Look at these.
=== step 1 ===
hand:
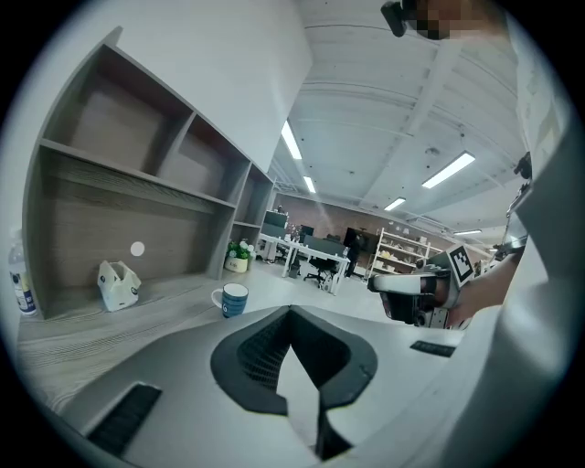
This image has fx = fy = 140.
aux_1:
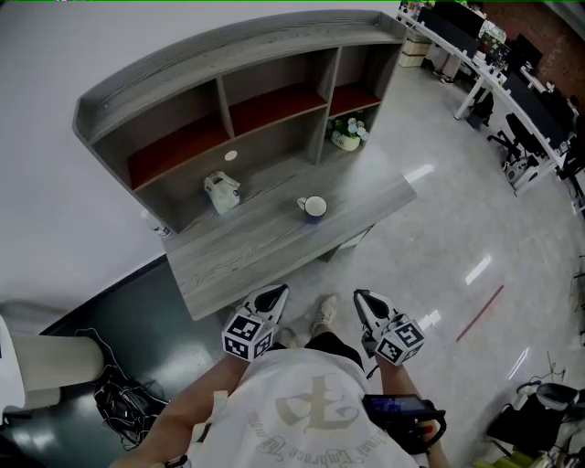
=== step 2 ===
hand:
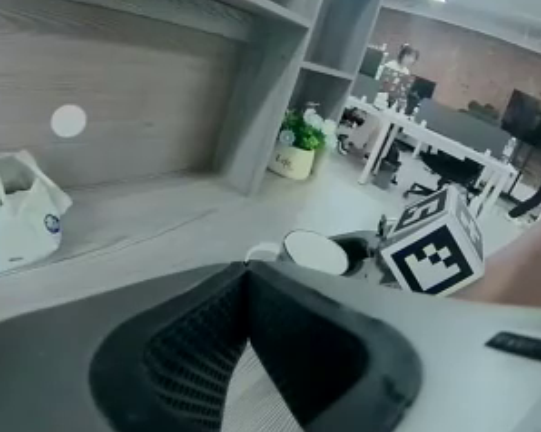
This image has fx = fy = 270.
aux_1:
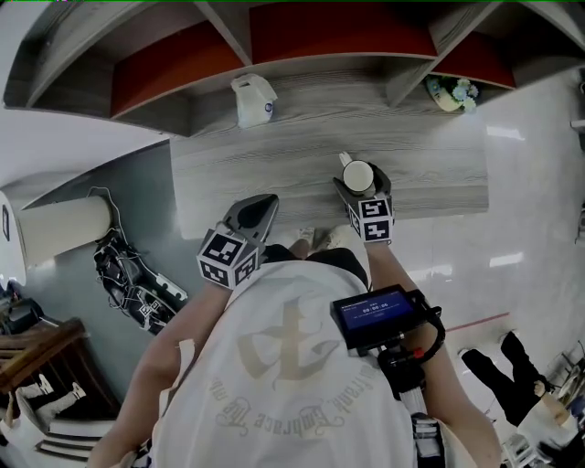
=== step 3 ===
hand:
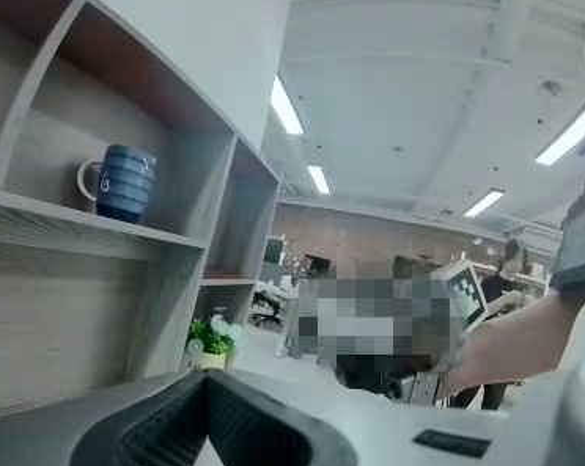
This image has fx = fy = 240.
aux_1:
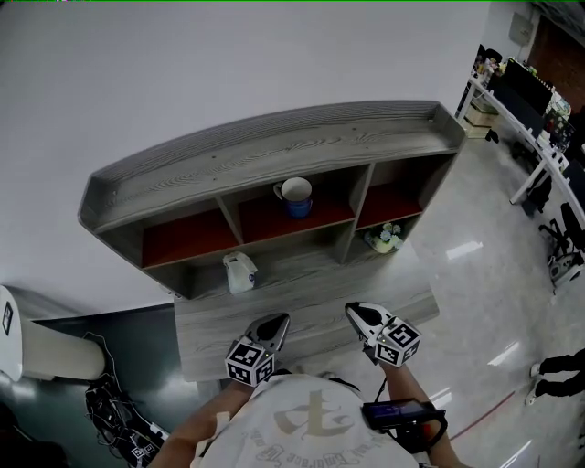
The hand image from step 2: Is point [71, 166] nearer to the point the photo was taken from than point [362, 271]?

no

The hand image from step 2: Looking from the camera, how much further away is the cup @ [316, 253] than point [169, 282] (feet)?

roughly 0.8 feet

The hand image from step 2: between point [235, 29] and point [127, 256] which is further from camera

point [235, 29]

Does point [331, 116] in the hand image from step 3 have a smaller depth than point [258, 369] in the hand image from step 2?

no

